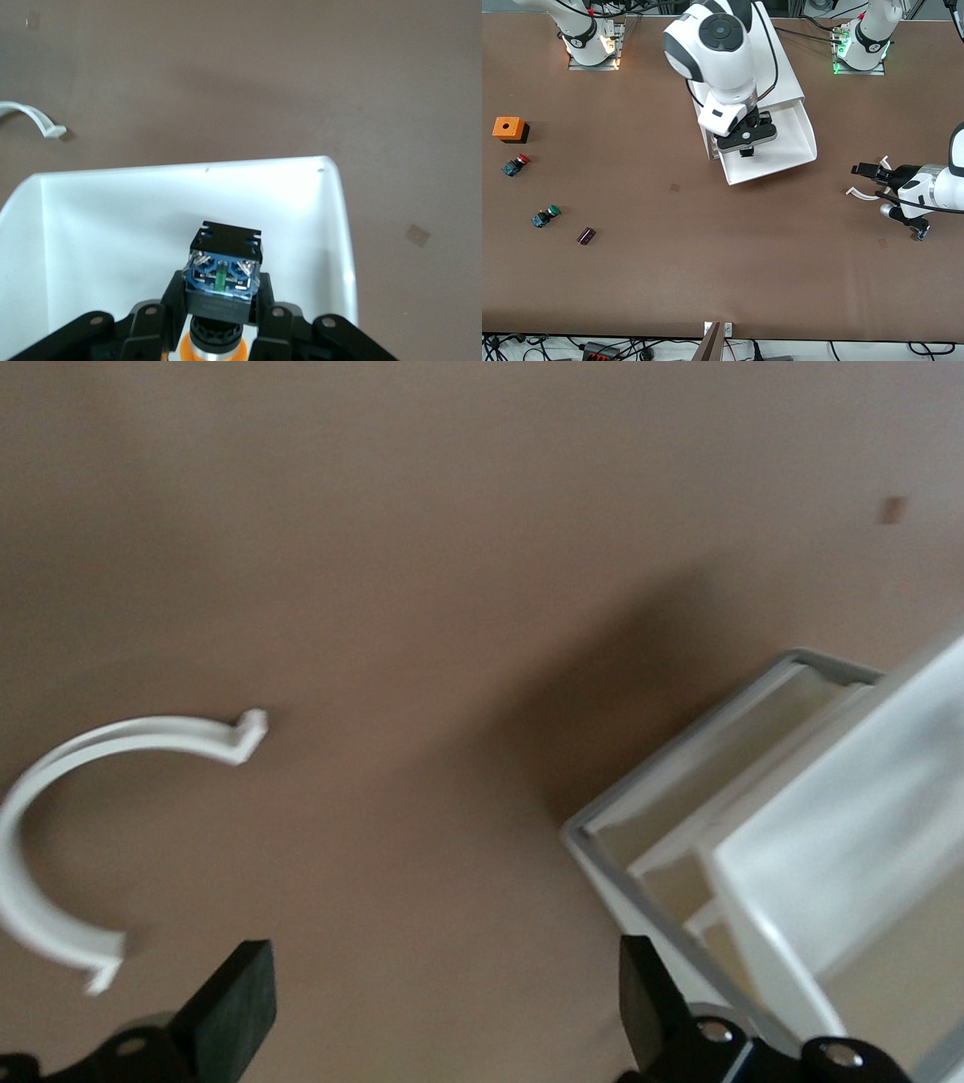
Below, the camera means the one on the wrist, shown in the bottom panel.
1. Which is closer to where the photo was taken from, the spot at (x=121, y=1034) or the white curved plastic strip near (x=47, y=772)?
the spot at (x=121, y=1034)
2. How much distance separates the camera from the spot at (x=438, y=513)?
around 35.0 centimetres
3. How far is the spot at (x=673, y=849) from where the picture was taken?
around 44.0 centimetres
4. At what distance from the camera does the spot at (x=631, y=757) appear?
around 50.7 centimetres
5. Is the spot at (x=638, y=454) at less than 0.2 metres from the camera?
nope
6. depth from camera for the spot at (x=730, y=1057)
around 9.6 centimetres
